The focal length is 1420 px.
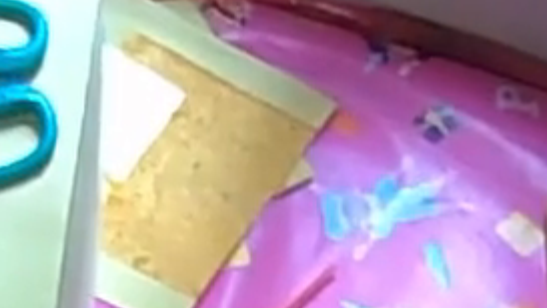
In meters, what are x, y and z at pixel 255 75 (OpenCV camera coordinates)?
(-0.010, -0.042, 0.748)

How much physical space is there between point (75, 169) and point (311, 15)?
0.281m

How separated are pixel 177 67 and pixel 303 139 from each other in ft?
0.254

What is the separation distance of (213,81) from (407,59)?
0.344 ft

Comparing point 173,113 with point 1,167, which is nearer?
point 1,167

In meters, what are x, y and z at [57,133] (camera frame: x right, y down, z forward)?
(-0.081, -0.008, 0.529)

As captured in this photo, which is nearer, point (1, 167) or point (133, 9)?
point (1, 167)

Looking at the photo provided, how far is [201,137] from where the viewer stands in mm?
728

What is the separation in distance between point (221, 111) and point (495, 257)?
0.156 metres

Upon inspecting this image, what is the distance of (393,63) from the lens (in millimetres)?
763

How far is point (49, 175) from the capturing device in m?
0.521

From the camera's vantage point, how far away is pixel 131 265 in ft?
2.249

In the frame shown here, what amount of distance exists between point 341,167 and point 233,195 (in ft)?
0.192

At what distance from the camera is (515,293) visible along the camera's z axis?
2.282 ft

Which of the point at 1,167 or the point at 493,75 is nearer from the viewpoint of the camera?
the point at 1,167

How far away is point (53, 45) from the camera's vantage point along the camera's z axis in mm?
542

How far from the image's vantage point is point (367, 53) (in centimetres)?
76.7

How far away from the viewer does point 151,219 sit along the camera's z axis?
0.700 metres

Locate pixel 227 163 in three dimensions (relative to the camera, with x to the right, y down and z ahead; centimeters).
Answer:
(-2.3, 0.5, 71.6)

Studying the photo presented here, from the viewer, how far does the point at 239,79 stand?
0.747 meters

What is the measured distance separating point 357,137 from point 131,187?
0.395 feet
